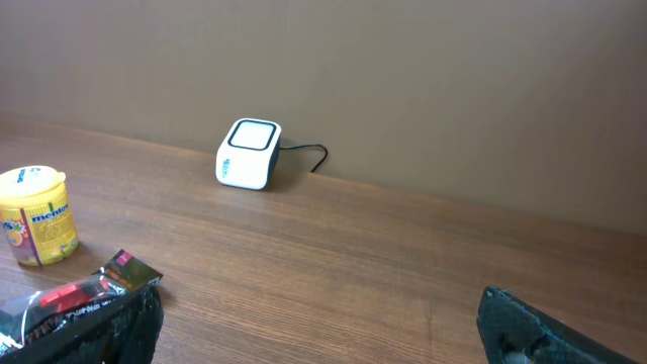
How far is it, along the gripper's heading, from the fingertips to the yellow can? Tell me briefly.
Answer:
About 0.203 m along the axis.
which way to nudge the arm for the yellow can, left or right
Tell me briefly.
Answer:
Hmm, left.
